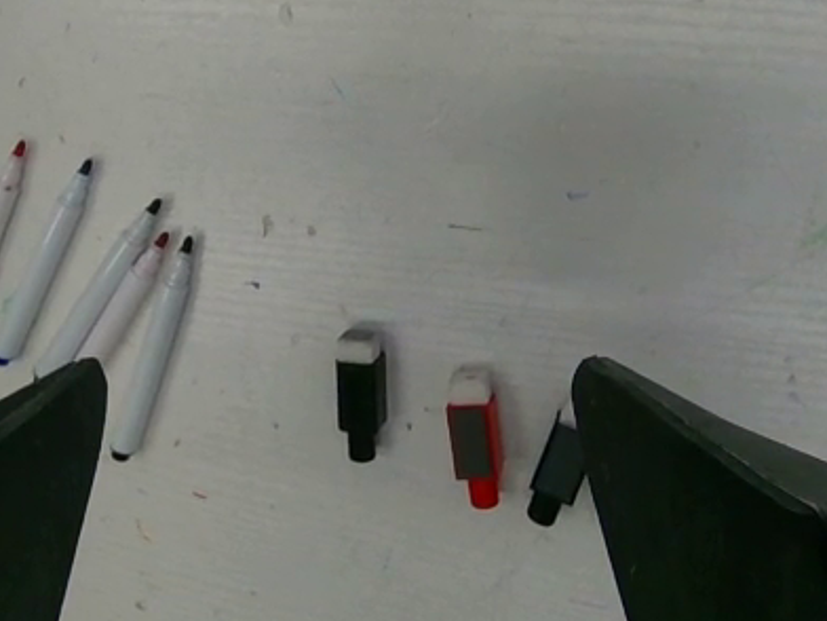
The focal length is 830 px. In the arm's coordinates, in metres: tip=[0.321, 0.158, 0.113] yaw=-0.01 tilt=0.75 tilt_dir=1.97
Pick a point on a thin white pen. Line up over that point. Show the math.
Thin white pen: at (3, 201)
Going straight down, the gripper lands at: (461, 233)
Offset right in the image ≈ -0.163 m
Offset up in the image ≈ 0.001 m
Image right, in the arm's axes = (cos(yaw), sin(yaw)) = (cos(-0.01), sin(-0.01)) = (1.000, -0.010)
Image up, in the arm's axes = (-sin(yaw), cos(yaw)) = (0.010, 1.000)
Move = offset right · image right + offset up · image up = -0.163 · (1.000, -0.010) + 0.001 · (0.010, 1.000) = (-0.163, 0.003) m
Goal = tip + move = (0.321, 0.158) + (-0.163, 0.003) = (0.158, 0.161) m
Length of the move = √((-0.163)² + 0.003²) = 0.163 m
Lined up to begin with (within 0.02 m)? 0.163 ≥ 0.02, so no
